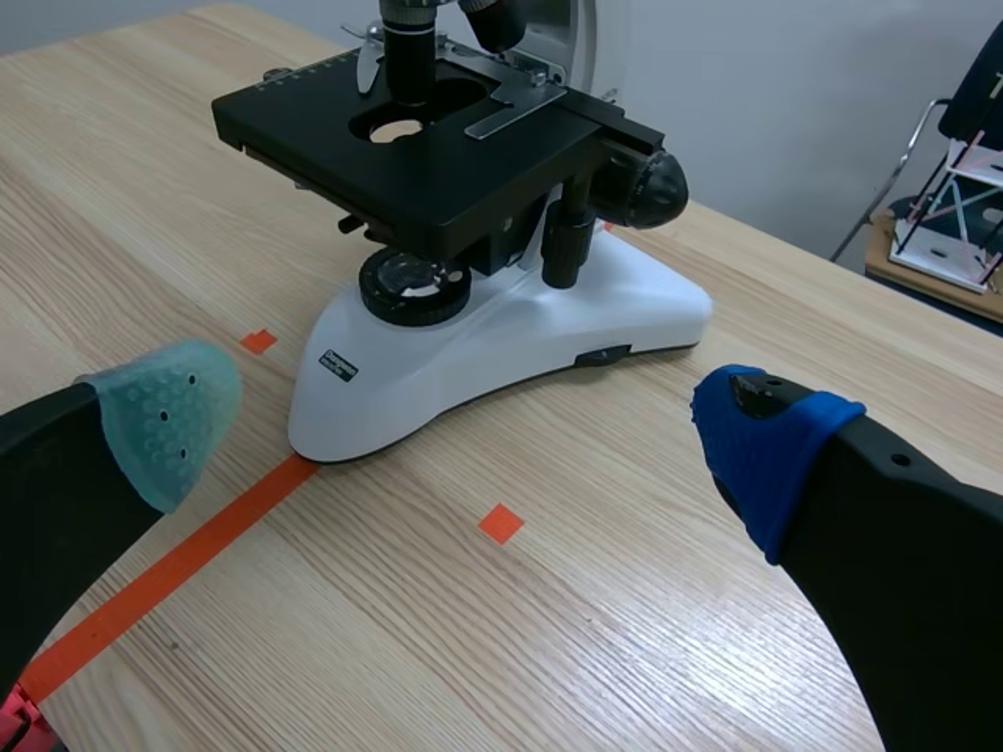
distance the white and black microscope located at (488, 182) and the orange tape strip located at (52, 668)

roughly 298 mm

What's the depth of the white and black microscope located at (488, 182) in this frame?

roughly 248 mm

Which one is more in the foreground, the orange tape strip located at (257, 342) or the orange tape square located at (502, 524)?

the orange tape square

